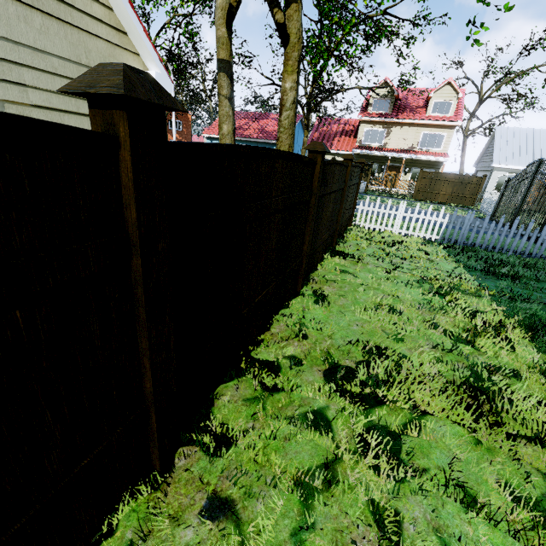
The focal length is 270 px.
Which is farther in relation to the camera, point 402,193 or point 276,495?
point 402,193

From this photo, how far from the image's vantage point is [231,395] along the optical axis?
2.46 meters

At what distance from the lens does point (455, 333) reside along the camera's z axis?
384cm

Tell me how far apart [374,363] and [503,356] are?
1759 millimetres

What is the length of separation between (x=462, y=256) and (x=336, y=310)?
18.5 feet

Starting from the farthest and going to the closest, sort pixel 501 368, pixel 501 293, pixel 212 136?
1. pixel 212 136
2. pixel 501 293
3. pixel 501 368

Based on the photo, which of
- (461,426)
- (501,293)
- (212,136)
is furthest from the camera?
(212,136)

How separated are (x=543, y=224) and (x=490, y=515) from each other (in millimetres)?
14541

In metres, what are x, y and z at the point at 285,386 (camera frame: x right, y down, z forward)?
(0.12, 1.09, 2.62)

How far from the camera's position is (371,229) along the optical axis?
981cm

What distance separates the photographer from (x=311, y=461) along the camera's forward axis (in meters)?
2.00

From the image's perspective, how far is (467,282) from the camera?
5.65 meters

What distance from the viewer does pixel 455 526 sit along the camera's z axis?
1.71 meters

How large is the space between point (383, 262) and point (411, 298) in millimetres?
1853

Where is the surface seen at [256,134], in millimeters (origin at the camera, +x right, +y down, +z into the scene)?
(-1879, -15655, 30828)

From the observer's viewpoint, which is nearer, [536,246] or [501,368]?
[501,368]

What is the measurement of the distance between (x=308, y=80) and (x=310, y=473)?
83.7 meters

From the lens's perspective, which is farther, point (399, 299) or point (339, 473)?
point (399, 299)

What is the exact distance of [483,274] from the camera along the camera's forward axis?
6.19 metres

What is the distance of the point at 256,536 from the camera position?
1.52m

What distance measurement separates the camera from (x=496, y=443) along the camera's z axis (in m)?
2.25

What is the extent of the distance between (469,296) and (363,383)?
3.67m

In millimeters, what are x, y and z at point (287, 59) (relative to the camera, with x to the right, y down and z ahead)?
(372, -5321, 6797)
